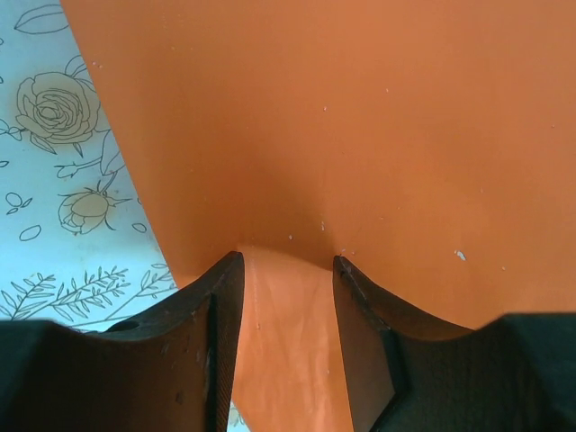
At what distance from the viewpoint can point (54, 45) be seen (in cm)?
12.6

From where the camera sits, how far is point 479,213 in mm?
181

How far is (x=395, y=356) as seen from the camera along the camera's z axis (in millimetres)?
62

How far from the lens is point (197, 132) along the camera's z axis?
14.0 centimetres

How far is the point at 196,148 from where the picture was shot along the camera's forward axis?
0.142 m

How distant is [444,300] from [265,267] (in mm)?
98

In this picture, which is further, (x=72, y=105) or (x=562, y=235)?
(x=562, y=235)

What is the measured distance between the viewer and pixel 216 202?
5.83 inches

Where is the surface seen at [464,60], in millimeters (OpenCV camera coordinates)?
(81, -70, 157)

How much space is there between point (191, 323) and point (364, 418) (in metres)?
0.051

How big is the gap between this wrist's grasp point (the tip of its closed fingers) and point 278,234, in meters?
0.014

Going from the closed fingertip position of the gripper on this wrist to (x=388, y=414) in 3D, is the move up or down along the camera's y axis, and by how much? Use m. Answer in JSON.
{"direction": "down", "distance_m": 0.021}

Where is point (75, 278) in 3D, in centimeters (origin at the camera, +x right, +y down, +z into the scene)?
(-8.8, 2.6, 14.6)

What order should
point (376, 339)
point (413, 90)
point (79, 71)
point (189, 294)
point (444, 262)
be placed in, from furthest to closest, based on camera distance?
point (444, 262), point (413, 90), point (79, 71), point (189, 294), point (376, 339)

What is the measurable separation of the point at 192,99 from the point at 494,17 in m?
0.137

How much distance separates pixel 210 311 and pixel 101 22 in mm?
112

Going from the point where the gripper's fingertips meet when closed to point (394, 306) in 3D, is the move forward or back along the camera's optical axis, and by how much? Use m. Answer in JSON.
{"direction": "back", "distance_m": 0.061}

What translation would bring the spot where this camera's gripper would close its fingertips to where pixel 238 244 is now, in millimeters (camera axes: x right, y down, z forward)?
(-21, -7, 6)

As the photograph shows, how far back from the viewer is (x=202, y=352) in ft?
0.272

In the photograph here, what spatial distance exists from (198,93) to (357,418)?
123mm

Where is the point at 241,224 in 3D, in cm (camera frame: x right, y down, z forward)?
(-1.9, 0.3, 15.2)

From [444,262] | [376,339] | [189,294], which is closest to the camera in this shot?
[376,339]

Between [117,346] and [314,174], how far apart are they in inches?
4.71

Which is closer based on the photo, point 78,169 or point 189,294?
point 189,294

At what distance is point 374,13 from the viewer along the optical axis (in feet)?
0.464

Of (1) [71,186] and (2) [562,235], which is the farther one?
(2) [562,235]

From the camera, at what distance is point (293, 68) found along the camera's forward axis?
0.140 m
